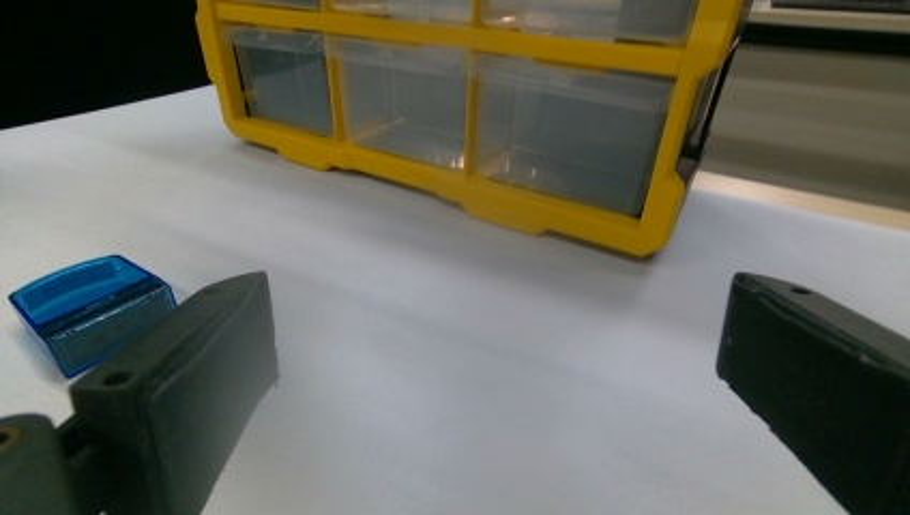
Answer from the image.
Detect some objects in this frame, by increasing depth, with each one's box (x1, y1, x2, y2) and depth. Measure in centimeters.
- blue translucent plastic box: [9, 255, 176, 378]; 20.2 cm
- yellow drawer organizer: [197, 0, 749, 255]; 27.2 cm

